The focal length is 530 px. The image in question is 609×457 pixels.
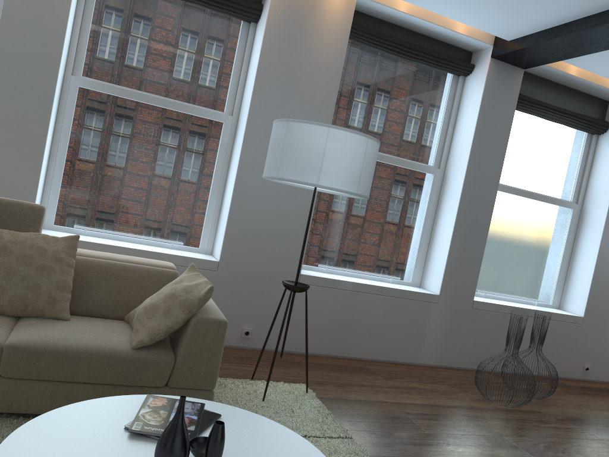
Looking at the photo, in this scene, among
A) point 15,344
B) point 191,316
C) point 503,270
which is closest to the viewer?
point 15,344

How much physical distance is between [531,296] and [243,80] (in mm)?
3792

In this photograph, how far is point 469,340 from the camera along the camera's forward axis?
507 cm

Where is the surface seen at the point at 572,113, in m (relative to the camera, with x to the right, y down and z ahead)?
(2.75, -1.17, 5.41)

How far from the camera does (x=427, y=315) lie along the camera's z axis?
487 centimetres

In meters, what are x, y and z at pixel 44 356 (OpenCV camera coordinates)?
(-1.19, 0.59, 2.41)

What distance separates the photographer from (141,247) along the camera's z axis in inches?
160

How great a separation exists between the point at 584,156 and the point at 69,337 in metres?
5.46

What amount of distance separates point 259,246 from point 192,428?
2514mm

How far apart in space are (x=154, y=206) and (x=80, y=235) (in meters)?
0.60

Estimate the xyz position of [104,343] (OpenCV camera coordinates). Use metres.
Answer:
(-0.98, 0.56, 2.58)

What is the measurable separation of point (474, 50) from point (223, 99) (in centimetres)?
244

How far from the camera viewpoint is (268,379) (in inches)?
128

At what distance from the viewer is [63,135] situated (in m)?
3.96

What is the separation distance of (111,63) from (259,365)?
2571mm

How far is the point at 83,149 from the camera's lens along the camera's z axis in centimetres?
403

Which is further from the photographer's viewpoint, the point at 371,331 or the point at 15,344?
the point at 371,331

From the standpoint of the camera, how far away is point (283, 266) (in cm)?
433

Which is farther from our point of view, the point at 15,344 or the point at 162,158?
the point at 162,158

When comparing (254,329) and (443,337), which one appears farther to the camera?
(443,337)

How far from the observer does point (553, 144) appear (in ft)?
18.4

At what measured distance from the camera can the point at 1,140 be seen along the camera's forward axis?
3547 mm

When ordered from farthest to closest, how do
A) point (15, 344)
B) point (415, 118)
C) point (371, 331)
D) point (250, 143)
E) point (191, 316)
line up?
point (415, 118)
point (371, 331)
point (250, 143)
point (191, 316)
point (15, 344)
